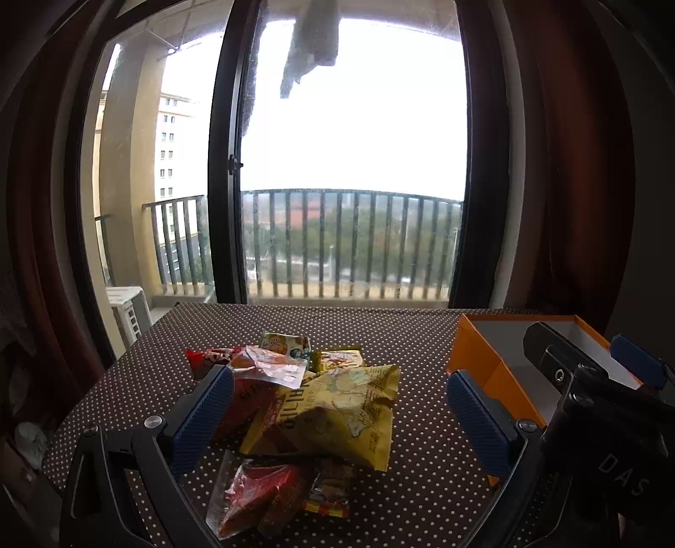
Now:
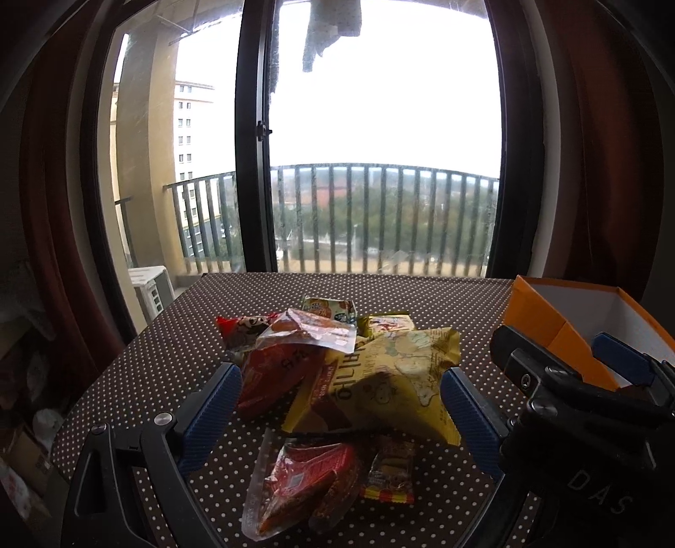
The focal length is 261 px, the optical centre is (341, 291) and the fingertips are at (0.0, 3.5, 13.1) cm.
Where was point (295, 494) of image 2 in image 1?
[246, 504]
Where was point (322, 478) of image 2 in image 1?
[267, 492]
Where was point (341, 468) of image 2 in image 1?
[284, 485]
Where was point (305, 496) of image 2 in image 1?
[255, 506]
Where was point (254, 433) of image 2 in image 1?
[217, 453]
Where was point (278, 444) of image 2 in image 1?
[237, 463]
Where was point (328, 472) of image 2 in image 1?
[272, 488]
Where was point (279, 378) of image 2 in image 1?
[238, 407]
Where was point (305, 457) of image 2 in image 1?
[258, 475]
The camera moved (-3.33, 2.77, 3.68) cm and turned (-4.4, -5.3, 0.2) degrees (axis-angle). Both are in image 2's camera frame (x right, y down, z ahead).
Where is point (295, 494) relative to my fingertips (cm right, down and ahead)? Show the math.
Same point in image 1: (246, 504)
Lens distortion: too large to triangulate
Depth ≈ 14.0 cm
Right of the camera ≈ -3.3 cm
Down from the camera ≈ 14.3 cm
From the fingertips = (right, down, depth) - fingertips = (-3.3, 14.3, 14.0) - (0.0, 3.5, 13.1) = (-3.3, 10.8, 0.9) cm
Between the fingers? no
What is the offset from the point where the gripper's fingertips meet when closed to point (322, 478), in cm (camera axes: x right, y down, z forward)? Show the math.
Same point in image 1: (267, 492)
Lens distortion: too large to triangulate
Depth ≈ 14.7 cm
Right of the camera ≈ -1.3 cm
Down from the camera ≈ 13.1 cm
From the fingertips = (right, down, depth) - fingertips = (-1.3, 13.1, 14.7) - (0.0, 3.5, 13.1) = (-1.3, 9.6, 1.6) cm
Between the fingers? no
